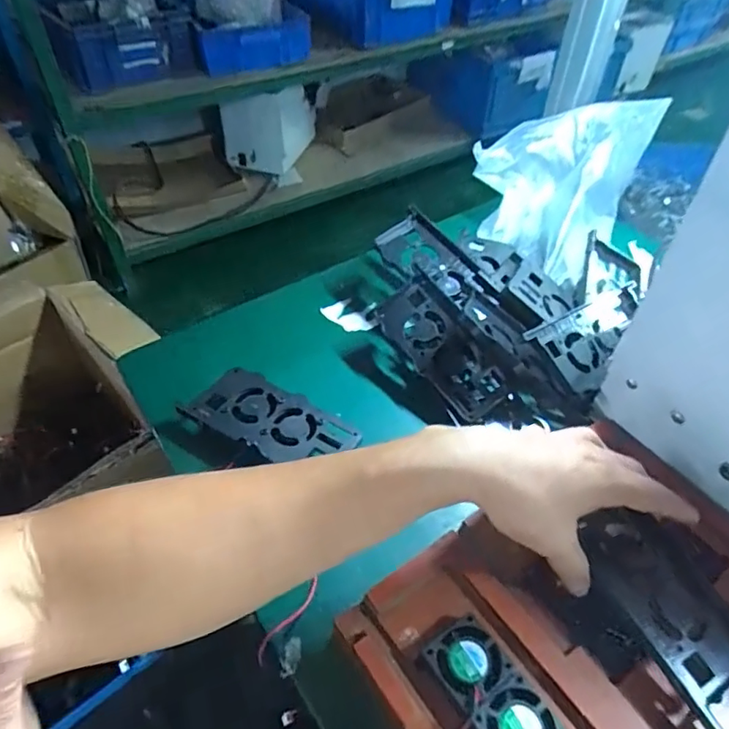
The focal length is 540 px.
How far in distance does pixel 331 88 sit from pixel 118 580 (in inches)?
84.11

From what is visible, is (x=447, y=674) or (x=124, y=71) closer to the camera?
(x=447, y=674)

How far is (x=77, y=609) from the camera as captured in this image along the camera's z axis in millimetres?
267

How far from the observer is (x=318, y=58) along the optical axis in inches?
65.26

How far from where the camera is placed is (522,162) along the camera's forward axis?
62.9 cm

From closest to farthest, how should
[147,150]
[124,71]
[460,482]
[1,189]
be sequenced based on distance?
[460,482]
[1,189]
[124,71]
[147,150]

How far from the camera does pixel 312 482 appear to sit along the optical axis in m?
0.292

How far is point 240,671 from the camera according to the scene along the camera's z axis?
0.501m

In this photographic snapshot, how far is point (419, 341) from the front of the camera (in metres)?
0.487

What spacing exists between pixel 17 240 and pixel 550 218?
3.743 ft

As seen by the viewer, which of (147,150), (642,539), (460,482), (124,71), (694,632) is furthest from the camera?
(147,150)

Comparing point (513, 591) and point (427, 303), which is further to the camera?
point (427, 303)

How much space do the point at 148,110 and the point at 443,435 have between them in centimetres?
158.1

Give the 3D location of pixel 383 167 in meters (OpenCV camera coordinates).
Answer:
(0.070, -0.745, 2.058)

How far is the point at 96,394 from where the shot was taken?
88.7 centimetres

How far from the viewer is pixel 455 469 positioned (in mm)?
287

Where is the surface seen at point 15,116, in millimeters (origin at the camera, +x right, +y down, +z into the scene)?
(-933, -661, 1455)

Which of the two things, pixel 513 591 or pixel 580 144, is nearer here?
pixel 513 591

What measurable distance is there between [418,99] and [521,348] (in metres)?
2.119

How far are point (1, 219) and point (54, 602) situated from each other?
1.160 meters

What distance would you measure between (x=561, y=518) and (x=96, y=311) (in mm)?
760

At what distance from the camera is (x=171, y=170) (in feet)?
6.509

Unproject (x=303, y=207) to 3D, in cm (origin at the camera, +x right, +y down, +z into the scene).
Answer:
(-21.9, -56.4, 195.6)
